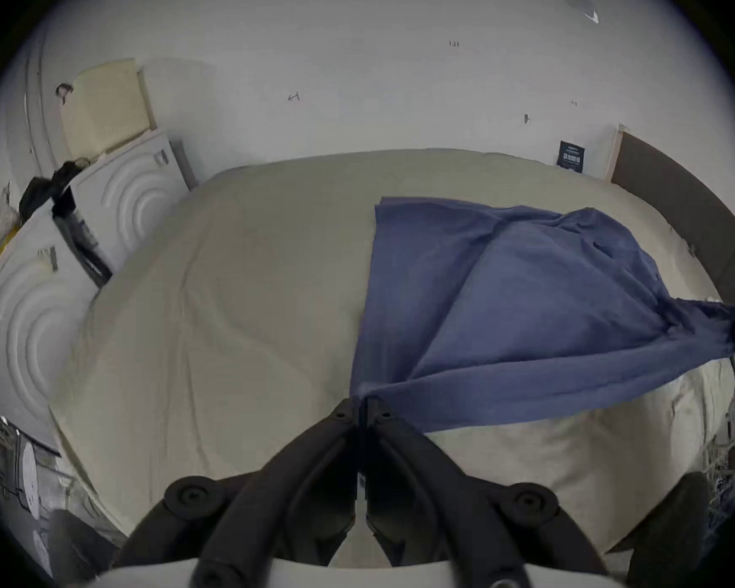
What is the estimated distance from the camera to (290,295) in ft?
0.969

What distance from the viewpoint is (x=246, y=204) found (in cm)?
53.6

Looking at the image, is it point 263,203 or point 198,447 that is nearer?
point 198,447

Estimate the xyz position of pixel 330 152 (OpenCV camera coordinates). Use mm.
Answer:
(-156, -605, 902)

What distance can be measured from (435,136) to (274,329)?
97.9 centimetres

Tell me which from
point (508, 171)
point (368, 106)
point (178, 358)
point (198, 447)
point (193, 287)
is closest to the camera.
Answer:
point (198, 447)

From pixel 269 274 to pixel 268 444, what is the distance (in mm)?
232

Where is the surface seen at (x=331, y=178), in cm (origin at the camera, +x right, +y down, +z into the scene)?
(-9.5, -31.3, 59.5)

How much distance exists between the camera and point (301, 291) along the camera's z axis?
0.983 ft

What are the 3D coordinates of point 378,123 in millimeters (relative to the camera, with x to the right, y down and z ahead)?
(46, -690, 808)

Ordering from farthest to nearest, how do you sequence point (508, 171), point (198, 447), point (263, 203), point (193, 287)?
1. point (508, 171)
2. point (263, 203)
3. point (193, 287)
4. point (198, 447)

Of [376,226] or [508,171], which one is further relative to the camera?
[508,171]

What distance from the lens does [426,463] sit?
0.057 meters

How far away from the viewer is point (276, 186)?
23.87 inches

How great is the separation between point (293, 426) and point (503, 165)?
36.28 inches

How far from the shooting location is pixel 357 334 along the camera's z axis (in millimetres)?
248

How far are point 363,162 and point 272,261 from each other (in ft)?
1.711

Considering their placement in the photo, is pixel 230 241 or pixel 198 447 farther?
pixel 230 241

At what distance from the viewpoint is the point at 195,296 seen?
313 mm

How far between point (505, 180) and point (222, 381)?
0.771 m

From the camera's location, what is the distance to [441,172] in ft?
1.937

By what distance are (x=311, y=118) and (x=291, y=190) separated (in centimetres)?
51.2

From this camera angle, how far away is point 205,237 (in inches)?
17.38
